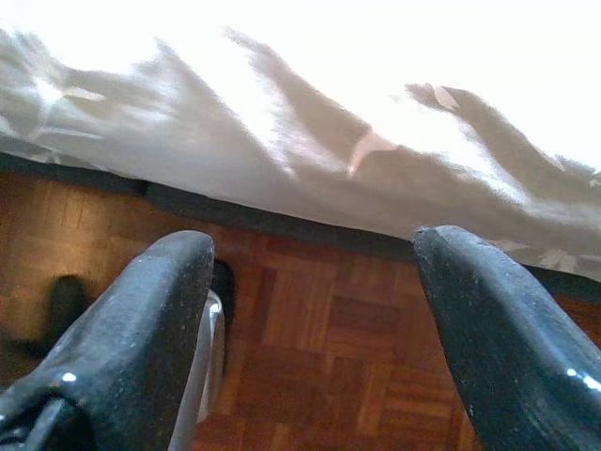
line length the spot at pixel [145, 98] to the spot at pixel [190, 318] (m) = 0.181
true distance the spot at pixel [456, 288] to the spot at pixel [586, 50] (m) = 0.226
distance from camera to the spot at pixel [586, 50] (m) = 0.219
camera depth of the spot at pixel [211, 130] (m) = 0.235
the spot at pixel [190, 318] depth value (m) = 0.081
